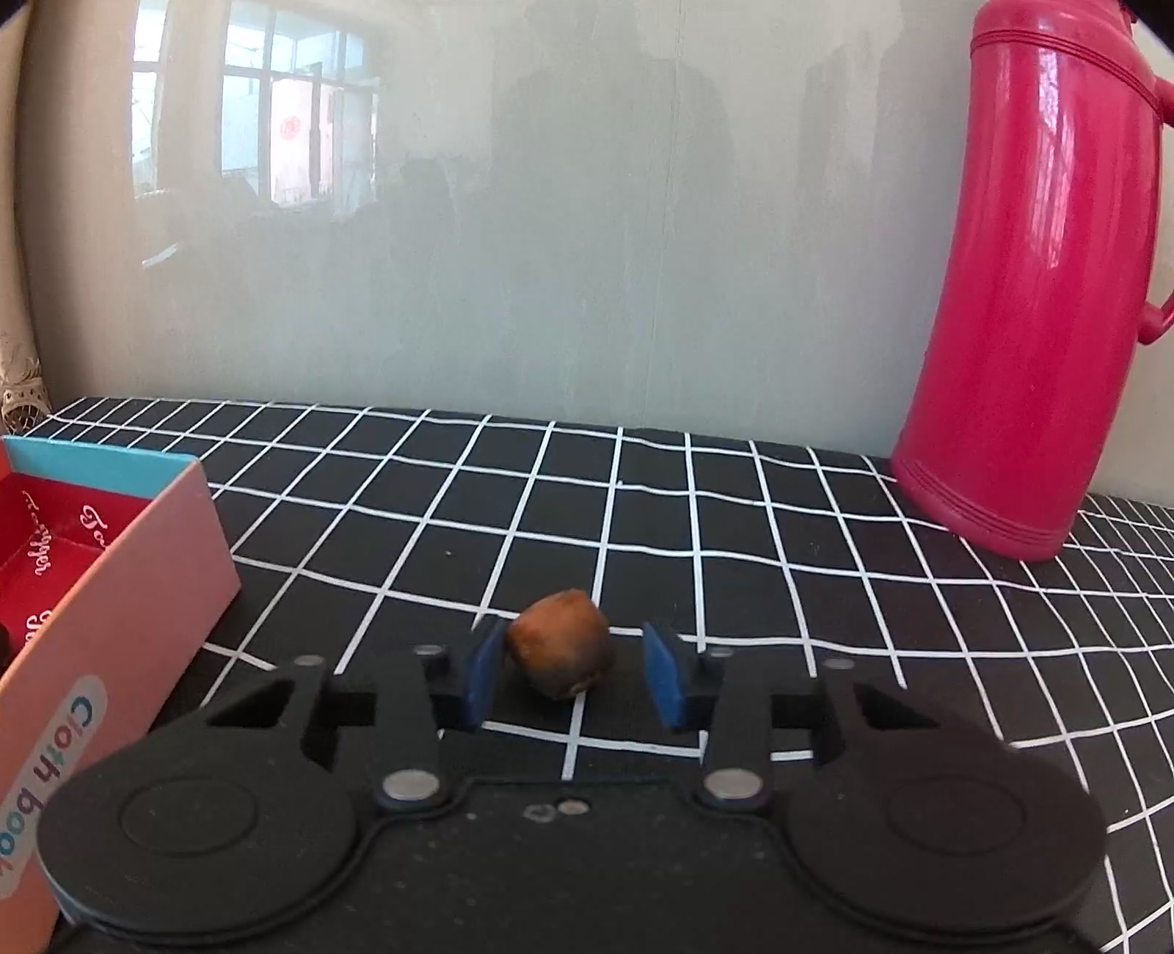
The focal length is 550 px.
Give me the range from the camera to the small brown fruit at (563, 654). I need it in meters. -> 0.147 meters
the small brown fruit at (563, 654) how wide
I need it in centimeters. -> 2.8 centimeters
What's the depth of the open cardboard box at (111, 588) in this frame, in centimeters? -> 10.9 centimeters
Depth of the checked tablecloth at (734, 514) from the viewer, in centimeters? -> 25.0 centimeters
